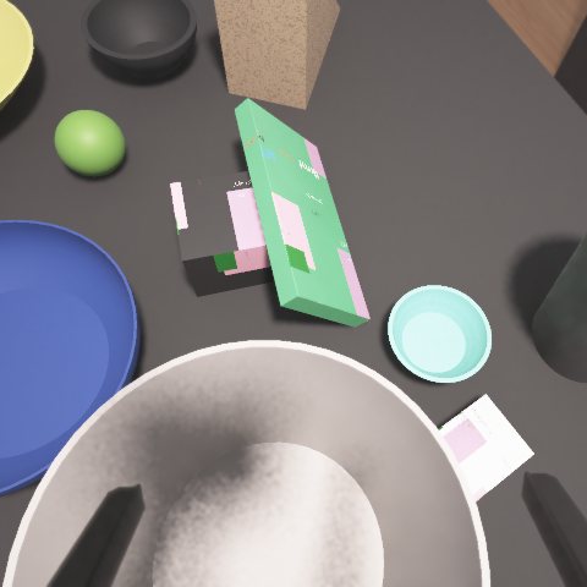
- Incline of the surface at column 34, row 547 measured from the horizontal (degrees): 83
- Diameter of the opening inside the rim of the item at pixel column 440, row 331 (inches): 2
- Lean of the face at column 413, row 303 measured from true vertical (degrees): 28
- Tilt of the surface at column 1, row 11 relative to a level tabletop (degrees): 51
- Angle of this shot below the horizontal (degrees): 64
